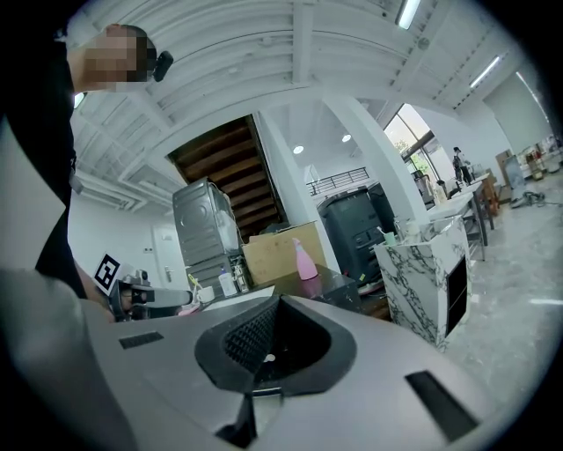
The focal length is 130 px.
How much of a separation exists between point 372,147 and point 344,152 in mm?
6092

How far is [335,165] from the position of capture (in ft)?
19.617

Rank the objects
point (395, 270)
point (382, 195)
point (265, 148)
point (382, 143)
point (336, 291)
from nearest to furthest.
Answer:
point (336, 291)
point (395, 270)
point (382, 143)
point (382, 195)
point (265, 148)

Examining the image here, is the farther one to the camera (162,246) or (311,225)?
(162,246)

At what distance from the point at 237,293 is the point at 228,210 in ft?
3.515

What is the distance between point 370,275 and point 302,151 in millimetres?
6236

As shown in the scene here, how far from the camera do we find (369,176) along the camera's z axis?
5.809 meters

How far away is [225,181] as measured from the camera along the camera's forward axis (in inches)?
79.97

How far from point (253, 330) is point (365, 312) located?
3.932ft

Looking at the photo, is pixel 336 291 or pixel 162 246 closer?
pixel 336 291

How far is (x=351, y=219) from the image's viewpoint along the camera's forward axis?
1.180 m

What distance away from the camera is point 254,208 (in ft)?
8.240

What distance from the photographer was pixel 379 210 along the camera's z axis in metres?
1.343

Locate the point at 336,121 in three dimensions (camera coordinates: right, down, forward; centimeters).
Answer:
(229.1, -464.7, 452.6)

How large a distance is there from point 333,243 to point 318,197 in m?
4.799

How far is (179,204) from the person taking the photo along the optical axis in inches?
46.90

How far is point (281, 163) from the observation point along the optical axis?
4.333ft

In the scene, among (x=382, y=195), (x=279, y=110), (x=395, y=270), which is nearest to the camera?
(x=395, y=270)

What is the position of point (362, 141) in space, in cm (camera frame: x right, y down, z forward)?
(82.8, -91.6, 110.6)

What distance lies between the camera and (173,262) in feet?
7.657

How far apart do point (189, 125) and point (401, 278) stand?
2.349m

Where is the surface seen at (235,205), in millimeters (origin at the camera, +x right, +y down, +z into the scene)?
(-869, -440, 2331)
